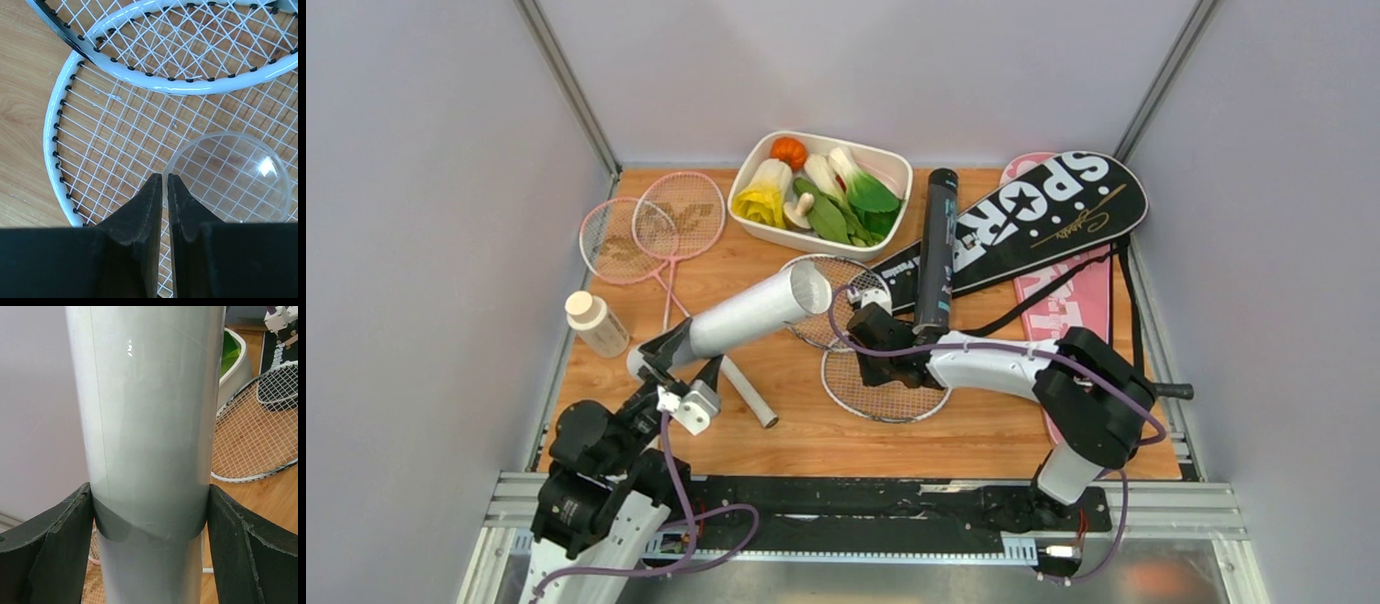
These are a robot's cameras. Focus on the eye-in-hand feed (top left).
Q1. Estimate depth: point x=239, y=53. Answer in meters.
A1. It's 0.126 meters away.

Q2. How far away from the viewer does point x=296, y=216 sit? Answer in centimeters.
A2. That's 14.8 centimeters.

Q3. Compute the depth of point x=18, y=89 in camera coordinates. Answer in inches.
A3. It's roughly 6.6 inches from the lens.

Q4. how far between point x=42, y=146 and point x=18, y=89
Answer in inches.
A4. Approximately 1.5 inches.

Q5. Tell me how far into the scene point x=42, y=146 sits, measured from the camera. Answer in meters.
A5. Somewhere near 0.175 meters.

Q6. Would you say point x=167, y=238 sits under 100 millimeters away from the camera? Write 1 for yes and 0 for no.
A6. 0

